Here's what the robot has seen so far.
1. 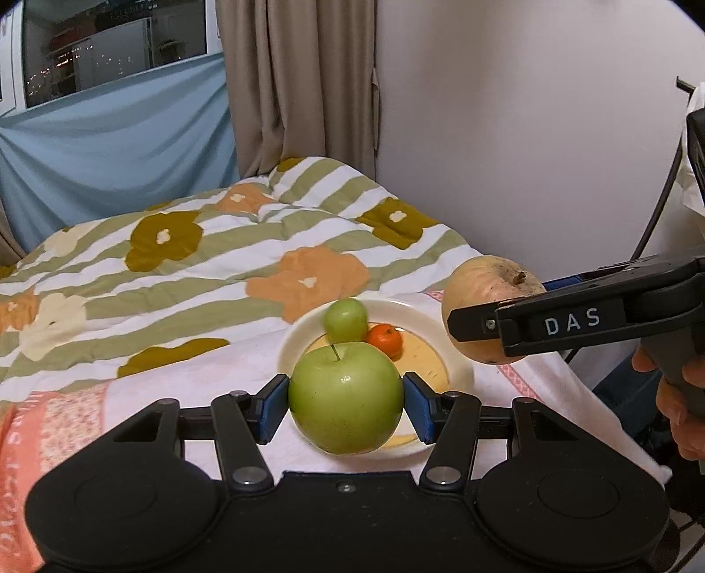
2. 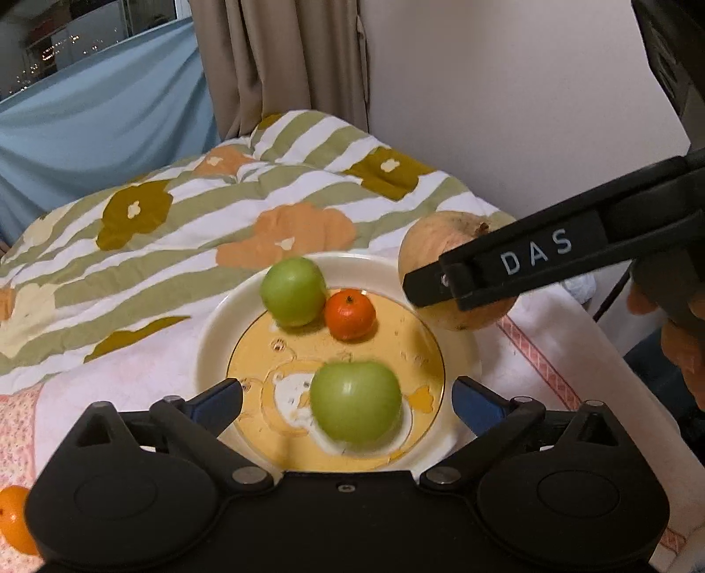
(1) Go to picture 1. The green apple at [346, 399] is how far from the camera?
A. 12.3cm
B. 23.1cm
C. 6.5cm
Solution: A
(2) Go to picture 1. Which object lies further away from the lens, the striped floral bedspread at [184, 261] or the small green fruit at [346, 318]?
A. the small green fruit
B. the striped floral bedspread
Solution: B
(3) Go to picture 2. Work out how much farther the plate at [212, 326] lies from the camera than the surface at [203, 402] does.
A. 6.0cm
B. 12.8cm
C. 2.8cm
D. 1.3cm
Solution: B
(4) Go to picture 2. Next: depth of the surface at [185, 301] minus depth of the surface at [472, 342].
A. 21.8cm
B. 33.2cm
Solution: B
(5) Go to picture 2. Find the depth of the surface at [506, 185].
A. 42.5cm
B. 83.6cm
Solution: B
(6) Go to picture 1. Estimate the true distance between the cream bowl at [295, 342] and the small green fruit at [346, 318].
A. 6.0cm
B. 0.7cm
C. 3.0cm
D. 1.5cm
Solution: A
